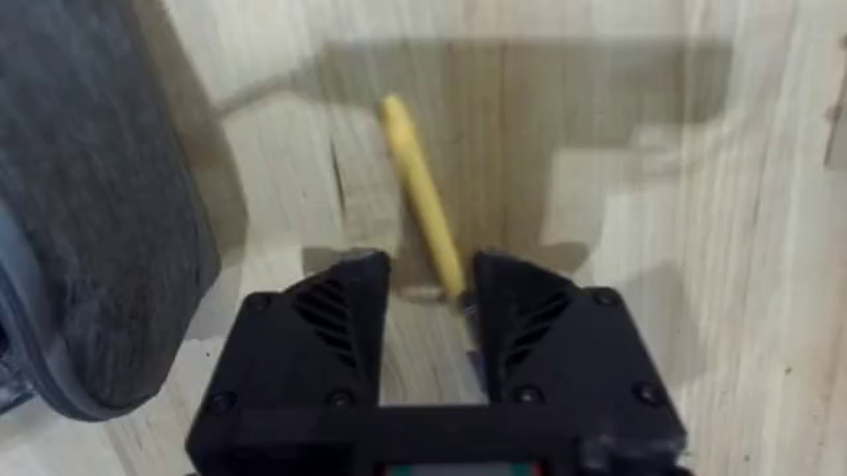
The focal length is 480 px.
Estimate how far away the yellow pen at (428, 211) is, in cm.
20.0
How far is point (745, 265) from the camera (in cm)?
21.0
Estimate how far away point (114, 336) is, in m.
0.14
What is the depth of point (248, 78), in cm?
18.0
